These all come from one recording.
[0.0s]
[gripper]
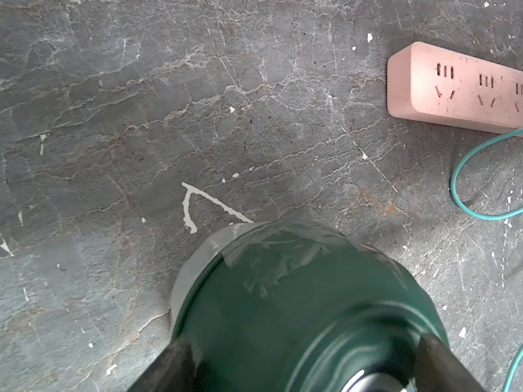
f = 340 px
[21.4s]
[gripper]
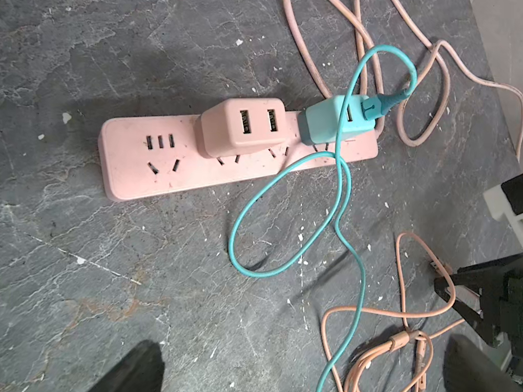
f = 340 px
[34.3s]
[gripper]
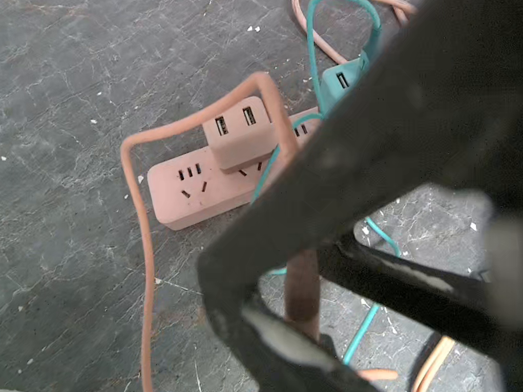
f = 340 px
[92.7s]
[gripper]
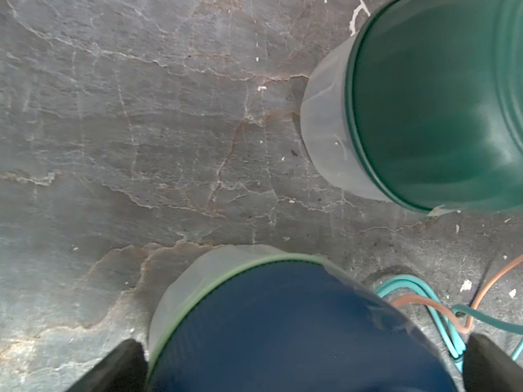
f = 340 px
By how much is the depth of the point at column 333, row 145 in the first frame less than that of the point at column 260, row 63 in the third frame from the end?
7 cm
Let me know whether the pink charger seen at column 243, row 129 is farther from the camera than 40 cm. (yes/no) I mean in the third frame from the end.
no
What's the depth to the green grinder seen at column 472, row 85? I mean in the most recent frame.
9 cm
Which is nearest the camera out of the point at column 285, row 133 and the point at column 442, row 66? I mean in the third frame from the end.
the point at column 285, row 133
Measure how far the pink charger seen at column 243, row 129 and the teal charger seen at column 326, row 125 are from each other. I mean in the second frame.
8 cm
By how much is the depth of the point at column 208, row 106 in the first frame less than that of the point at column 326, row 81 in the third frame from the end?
14 cm
